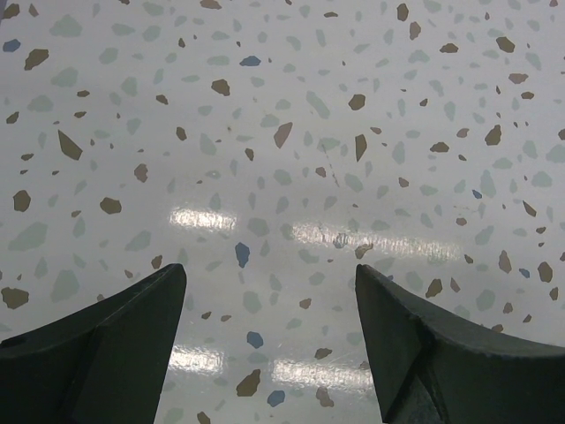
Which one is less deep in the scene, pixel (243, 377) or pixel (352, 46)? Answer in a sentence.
That's pixel (243, 377).
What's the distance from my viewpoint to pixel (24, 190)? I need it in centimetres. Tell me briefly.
Roughly 29.7 cm.
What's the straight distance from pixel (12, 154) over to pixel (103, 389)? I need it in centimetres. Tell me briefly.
Roughly 31.2 cm.
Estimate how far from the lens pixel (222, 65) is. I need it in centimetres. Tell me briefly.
Roughly 32.7 cm.
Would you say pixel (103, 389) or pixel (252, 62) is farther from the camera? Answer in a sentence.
The more distant is pixel (252, 62).
